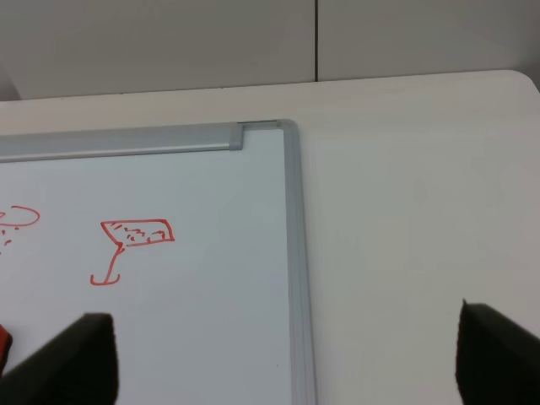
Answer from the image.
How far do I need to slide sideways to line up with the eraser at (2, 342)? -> Left: 21.4 cm.
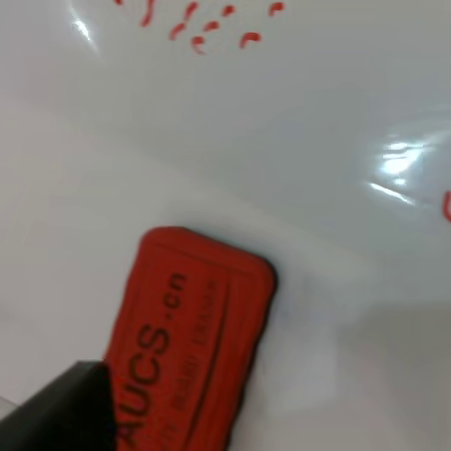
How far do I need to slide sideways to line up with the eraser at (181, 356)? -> Left: 4.7 cm.
